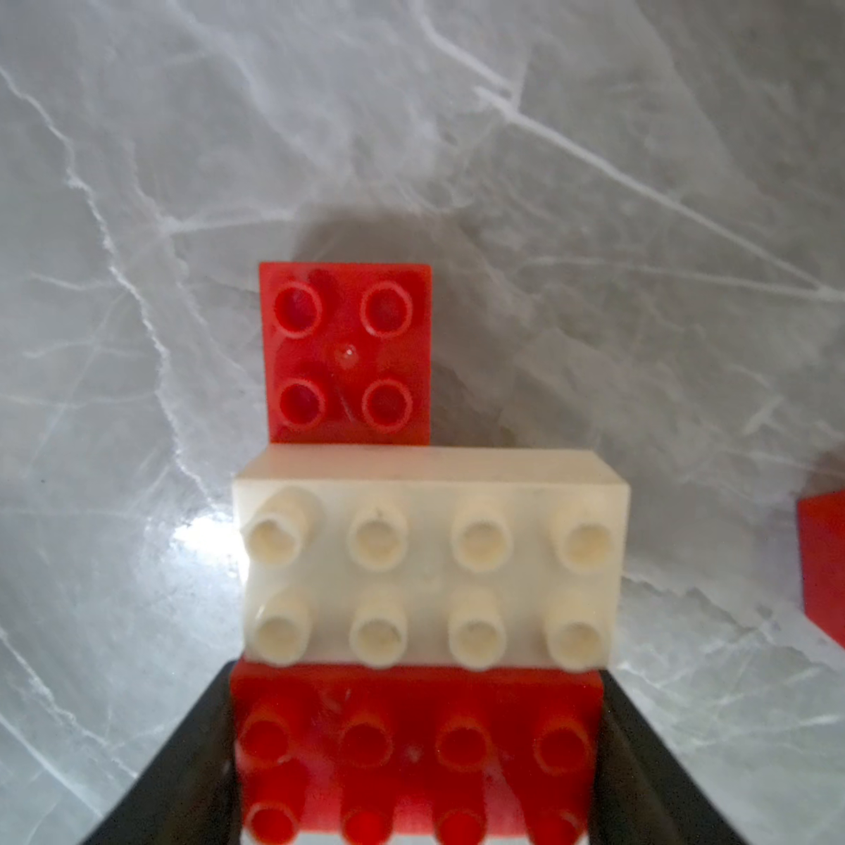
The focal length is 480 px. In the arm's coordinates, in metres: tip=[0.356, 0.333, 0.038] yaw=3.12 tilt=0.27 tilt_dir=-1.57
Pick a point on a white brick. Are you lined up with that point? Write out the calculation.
White brick: at (440, 555)
Where the gripper would land: (422, 691)
Gap right in the picture ≈ 0.003 m
Gap up in the picture ≈ 0.033 m
Picture right, in the arm's axes = (cos(yaw), sin(yaw)) = (cos(3.12), sin(3.12)) = (-1.000, 0.022)
Picture up, in the arm's axes = (-sin(yaw), cos(yaw)) = (-0.022, -1.000)
Move = gap right * picture right + gap up * picture up = 0.003 * (-1.000, 0.022) + 0.033 * (-0.022, -1.000) = (-0.004, -0.033) m
New position = tip + move = (0.356, 0.333) + (-0.004, -0.033) = (0.352, 0.300) m
Distance to move = sqrt((-0.004)^2 + (-0.033)^2) = 0.033 m
Lined up (within 0.02 m)? 0.033 >= 0.02, so no
